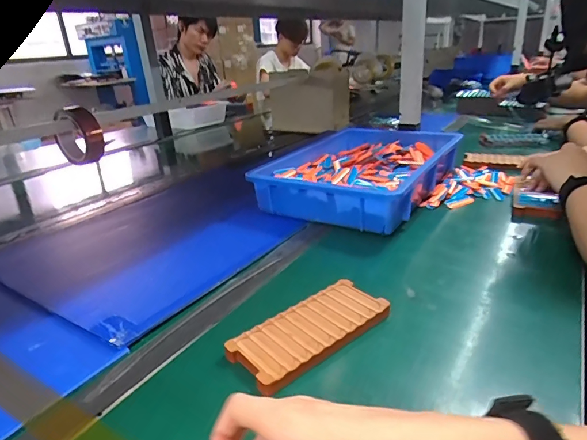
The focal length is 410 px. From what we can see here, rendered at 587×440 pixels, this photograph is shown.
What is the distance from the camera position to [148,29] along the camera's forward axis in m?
1.338

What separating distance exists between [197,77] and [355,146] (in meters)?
1.699

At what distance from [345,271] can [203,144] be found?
130.4 centimetres

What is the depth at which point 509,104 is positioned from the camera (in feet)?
5.429

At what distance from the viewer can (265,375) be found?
0.368 m

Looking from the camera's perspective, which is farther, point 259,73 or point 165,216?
point 259,73

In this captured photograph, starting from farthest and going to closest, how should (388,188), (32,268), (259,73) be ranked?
(259,73) → (388,188) → (32,268)

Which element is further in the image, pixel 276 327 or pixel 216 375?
pixel 276 327

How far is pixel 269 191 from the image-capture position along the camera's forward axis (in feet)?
2.346

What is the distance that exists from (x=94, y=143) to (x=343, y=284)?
20.17 inches

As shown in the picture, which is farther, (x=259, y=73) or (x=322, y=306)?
(x=259, y=73)

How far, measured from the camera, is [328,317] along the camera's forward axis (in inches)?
17.43

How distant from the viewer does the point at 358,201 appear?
623 millimetres

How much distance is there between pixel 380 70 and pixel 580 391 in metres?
2.039

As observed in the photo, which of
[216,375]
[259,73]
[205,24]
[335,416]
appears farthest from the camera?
[259,73]

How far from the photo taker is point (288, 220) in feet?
2.348

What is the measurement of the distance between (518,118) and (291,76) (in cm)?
83.7

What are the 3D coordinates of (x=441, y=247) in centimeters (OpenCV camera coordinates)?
(21.5, 4.1, 59.1)

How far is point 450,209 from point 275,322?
446 mm

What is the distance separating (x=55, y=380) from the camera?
1.317ft

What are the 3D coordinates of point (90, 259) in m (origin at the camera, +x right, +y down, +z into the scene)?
(-0.316, 0.061, 0.630)

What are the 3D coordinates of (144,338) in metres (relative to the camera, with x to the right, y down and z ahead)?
(-0.165, 0.131, 0.450)

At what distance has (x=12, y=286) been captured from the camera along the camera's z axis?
55.8 cm
